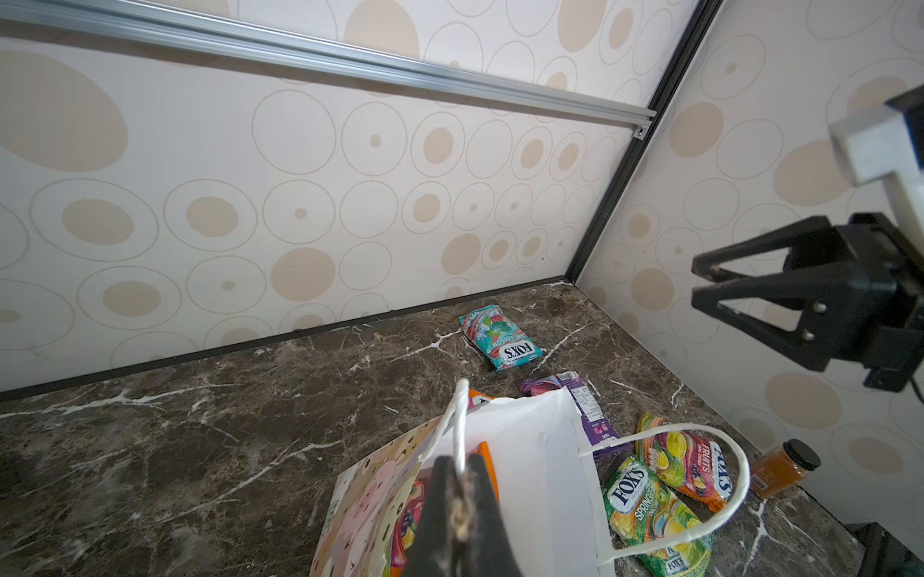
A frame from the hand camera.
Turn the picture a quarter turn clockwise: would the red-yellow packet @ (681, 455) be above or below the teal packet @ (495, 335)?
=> below
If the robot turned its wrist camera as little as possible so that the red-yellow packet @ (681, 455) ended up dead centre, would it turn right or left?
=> right
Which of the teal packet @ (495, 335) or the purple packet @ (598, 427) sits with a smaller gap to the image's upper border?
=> the teal packet
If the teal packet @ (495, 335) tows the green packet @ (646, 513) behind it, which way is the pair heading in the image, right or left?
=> left
